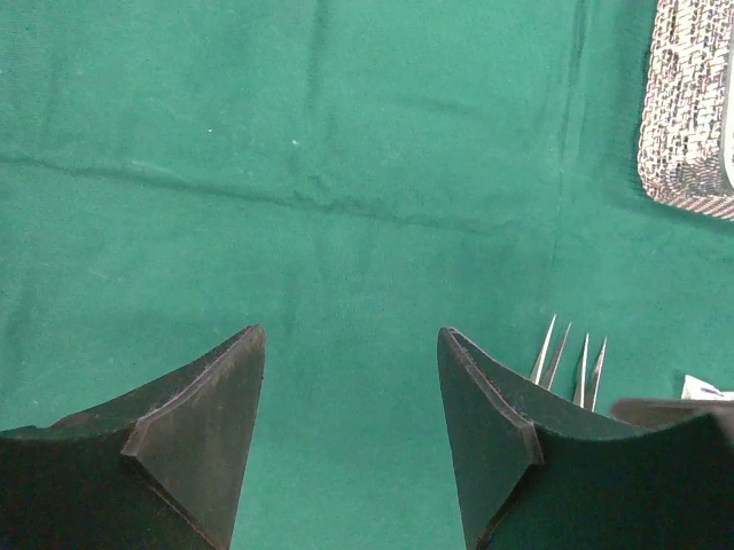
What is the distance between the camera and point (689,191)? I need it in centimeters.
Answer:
Somewhere near 29 centimeters.
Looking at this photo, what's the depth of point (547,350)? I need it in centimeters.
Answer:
Looks like 31 centimeters.
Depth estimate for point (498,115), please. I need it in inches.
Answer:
Looks like 11 inches.
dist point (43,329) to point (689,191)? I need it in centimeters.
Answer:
Around 38 centimeters.
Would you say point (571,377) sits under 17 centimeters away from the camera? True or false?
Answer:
false
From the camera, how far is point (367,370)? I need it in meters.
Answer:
0.27 meters from the camera.
